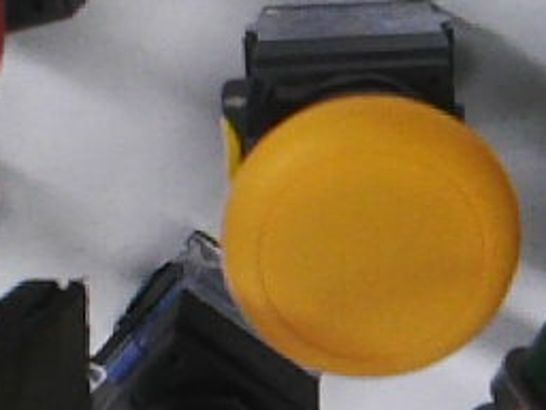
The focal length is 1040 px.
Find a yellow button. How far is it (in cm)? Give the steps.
Pixel: (372, 227)
Opposite edges: (225, 235), (519, 235)
Apparent size = 519 - 225 = 294 px
True size ≈ 3.7 cm
Depth = focal length * true size / apparent size = 1040 * 3.7 / 294 = 13.1 cm
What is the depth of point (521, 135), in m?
0.209
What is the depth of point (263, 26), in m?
0.184
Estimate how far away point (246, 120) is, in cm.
16.4
